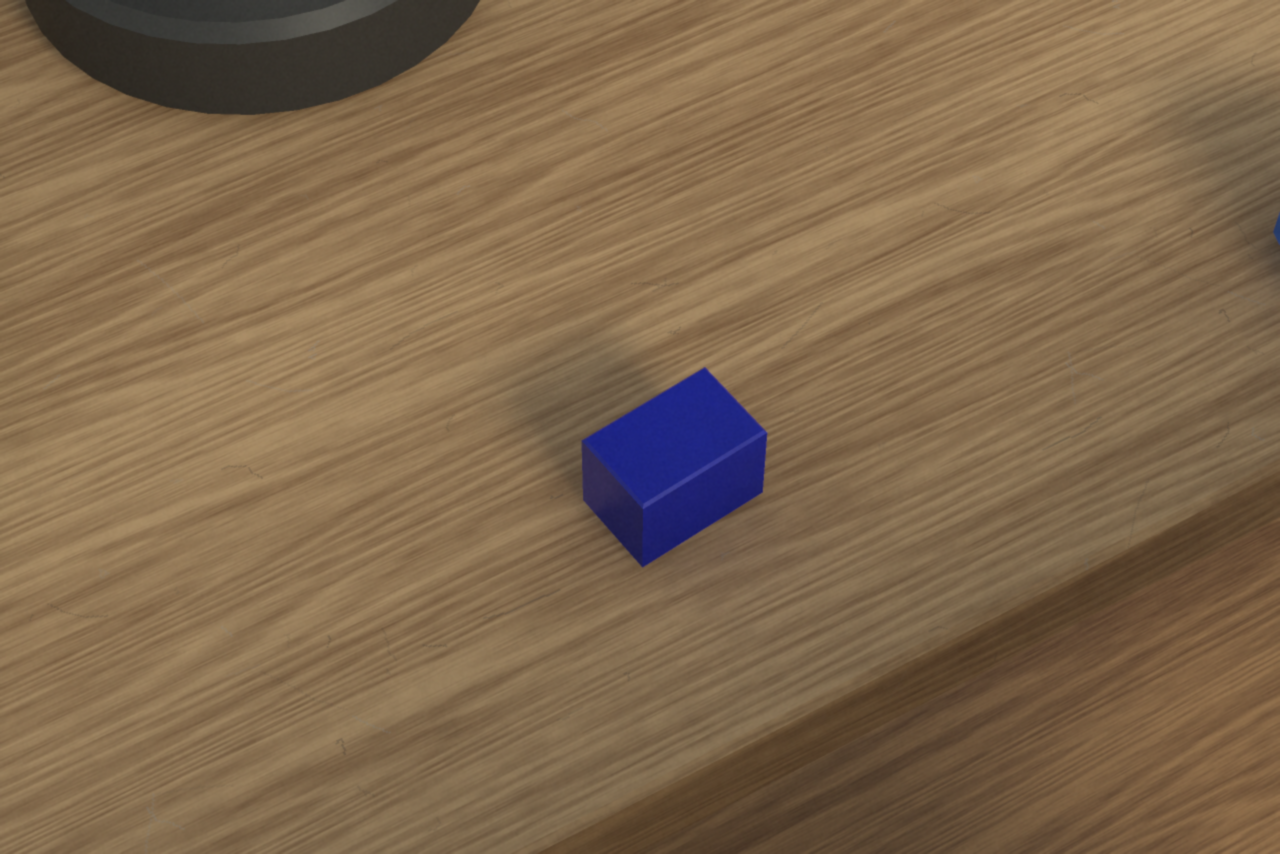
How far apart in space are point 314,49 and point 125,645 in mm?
174

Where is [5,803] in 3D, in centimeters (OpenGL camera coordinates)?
(-14.2, -8.4, -55.6)

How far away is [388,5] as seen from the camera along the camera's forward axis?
66.0 centimetres

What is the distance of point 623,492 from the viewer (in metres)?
0.58

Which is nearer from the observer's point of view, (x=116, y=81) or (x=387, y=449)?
(x=387, y=449)

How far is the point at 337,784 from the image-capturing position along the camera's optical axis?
1.835 feet

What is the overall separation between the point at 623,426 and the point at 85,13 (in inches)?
7.67

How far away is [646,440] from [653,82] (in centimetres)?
14.3

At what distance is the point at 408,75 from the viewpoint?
688mm

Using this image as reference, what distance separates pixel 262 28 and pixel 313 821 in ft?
0.71

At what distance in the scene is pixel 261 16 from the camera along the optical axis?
2.139ft

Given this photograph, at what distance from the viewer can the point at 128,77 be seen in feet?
2.20

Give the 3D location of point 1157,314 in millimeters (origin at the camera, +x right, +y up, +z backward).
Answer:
(133, 29, -639)

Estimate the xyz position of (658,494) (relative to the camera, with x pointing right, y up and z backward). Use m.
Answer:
(0.004, -0.016, -0.574)

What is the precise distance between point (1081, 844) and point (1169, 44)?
691mm

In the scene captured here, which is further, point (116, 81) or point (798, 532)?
point (116, 81)

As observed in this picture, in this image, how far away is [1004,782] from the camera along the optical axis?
132.1 centimetres

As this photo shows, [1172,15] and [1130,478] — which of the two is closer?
[1130,478]

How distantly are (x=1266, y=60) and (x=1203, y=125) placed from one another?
0.03 metres

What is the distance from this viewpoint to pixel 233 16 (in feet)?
2.14

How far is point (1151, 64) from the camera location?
691 mm
